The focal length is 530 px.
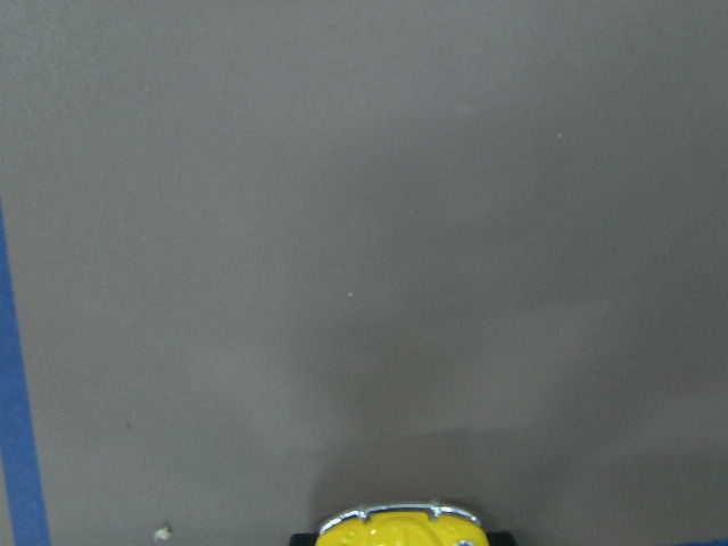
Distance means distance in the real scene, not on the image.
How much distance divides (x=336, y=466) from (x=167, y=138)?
0.107 metres

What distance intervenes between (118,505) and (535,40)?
0.595 ft

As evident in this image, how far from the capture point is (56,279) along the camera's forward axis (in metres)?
0.150

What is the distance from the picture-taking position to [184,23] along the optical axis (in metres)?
0.148

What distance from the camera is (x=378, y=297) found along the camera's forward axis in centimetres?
15.4

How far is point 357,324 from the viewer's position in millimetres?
154

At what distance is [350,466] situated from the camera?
0.512 ft

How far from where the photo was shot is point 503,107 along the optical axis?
0.503 feet

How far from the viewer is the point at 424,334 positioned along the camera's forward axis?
155mm

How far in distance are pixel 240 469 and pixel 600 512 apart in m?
0.109

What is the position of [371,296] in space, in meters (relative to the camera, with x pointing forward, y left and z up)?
(0.154, -0.002, -0.006)

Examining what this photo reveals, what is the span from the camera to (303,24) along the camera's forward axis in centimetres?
14.9

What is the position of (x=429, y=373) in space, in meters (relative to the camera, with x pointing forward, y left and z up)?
(0.156, -0.019, -0.029)

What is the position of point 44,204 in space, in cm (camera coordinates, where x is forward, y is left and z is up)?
(14.8, 9.0, 2.0)

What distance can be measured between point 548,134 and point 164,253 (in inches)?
4.58

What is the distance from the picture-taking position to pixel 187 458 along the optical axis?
0.505 feet

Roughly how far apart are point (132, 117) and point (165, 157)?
0.014 metres
